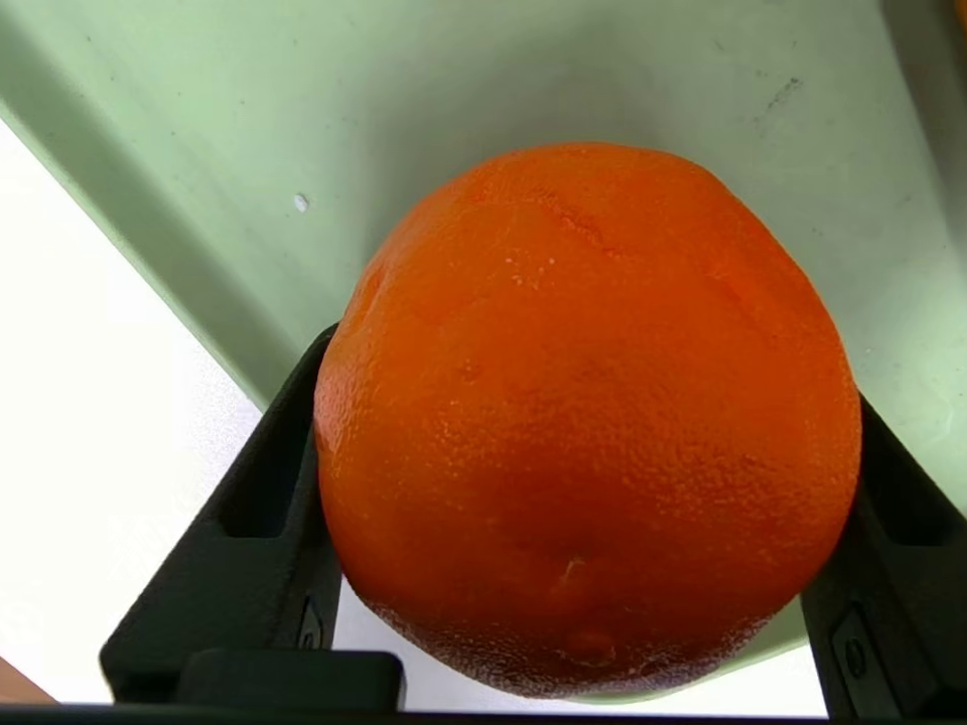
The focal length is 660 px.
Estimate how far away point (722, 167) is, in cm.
11.6
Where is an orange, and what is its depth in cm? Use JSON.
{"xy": [590, 422], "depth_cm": 6.6}
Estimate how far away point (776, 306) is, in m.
0.071
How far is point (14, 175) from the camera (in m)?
0.128
